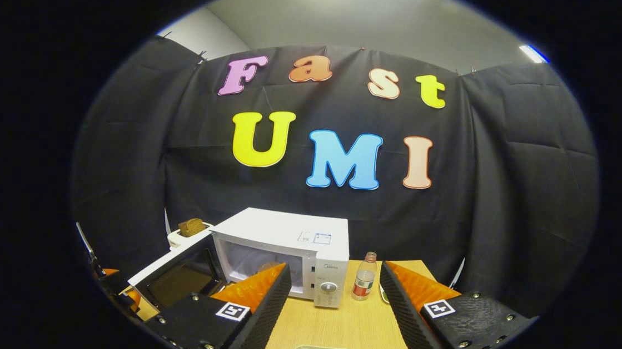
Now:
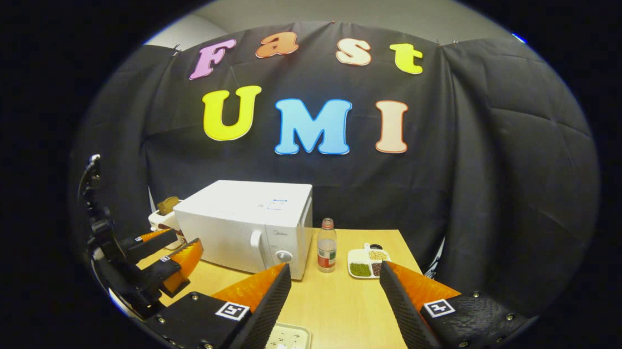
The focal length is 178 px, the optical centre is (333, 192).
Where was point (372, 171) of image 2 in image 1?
[398, 206]
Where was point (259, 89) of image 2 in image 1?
[293, 116]
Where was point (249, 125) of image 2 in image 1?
[282, 154]
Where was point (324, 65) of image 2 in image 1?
[357, 96]
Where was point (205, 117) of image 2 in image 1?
[235, 139]
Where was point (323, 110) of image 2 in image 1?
[355, 145]
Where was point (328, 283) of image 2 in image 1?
[363, 310]
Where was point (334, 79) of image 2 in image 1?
[366, 112]
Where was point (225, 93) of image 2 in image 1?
[258, 116]
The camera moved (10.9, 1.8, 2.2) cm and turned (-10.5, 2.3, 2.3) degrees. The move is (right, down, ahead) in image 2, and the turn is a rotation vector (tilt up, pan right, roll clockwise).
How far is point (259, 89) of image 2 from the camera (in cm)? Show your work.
Same point in image 1: (293, 116)
Lens distortion: too large to triangulate
Depth ≈ 65.9 cm
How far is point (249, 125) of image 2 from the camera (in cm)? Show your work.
Same point in image 1: (282, 154)
Lens distortion: too large to triangulate
Depth ≈ 71.6 cm
